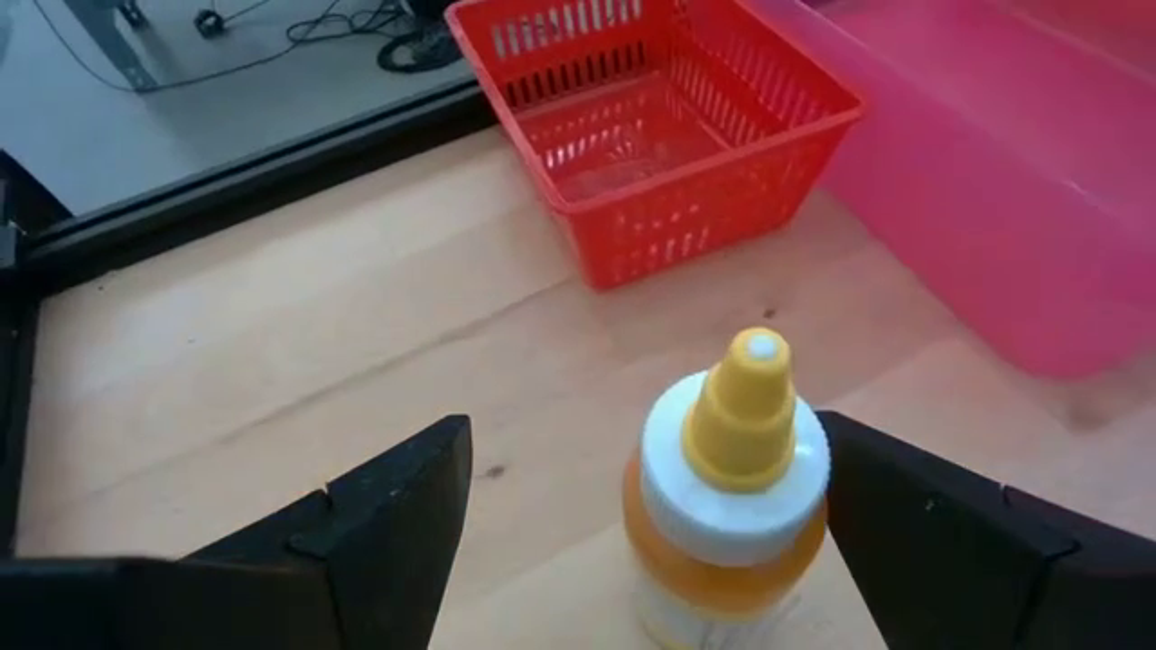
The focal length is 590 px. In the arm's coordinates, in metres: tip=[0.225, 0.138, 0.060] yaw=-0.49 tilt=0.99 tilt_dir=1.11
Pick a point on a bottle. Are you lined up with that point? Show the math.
Bottle: at (728, 468)
Going straight down, the gripper lands at: (629, 549)
Offset right in the image: about 0.011 m
Offset up in the image: about -0.017 m (measured parallel to the ground, though from here the point appears above the landing spot)
Image right, in the arm's axes = (cos(yaw), sin(yaw)) = (cos(-0.49), sin(-0.49)) = (0.882, -0.471)
Image up, in the arm's axes = (-sin(yaw), cos(yaw)) = (0.471, 0.882)
Move = offset right * image right + offset up * image up = 0.011 * (0.882, -0.471) + (-0.017) * (0.471, 0.882) = (0.002, -0.020) m
New position = tip + move = (0.225, 0.138) + (0.002, -0.020) = (0.227, 0.118) m
Length of the move = sqrt(0.002^2 + (-0.020)^2) = 0.02010 m
Lined up (within 0.02 m)? 0.02010 >= 0.02, so no
